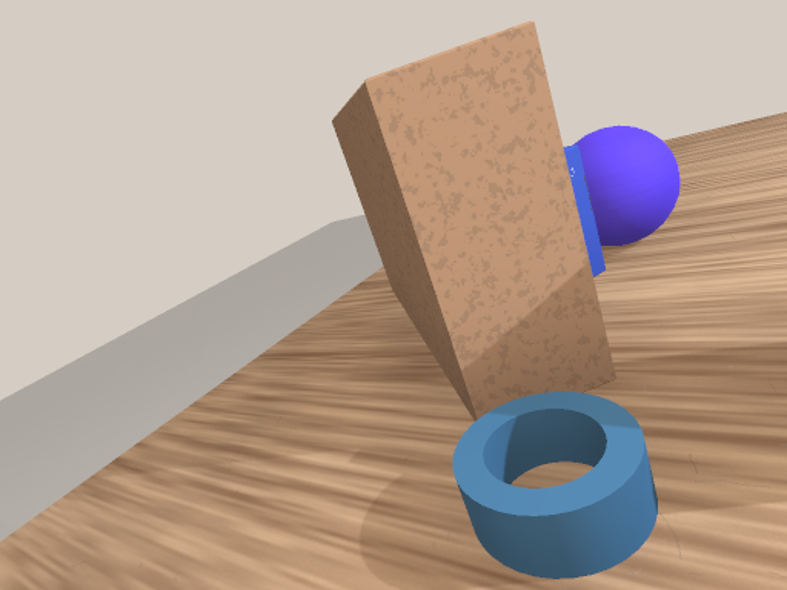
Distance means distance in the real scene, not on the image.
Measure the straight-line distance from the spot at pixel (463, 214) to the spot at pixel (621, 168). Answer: 14.7 centimeters
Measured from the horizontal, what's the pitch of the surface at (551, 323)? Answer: 90 deg
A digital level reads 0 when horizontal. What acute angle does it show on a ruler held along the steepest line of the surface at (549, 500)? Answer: 0 deg
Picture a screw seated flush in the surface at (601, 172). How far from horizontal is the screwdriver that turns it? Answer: 28 deg
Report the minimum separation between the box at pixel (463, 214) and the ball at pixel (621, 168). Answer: 4.9 centimeters
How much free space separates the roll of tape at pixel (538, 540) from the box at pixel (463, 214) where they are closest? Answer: 1.7 centimeters
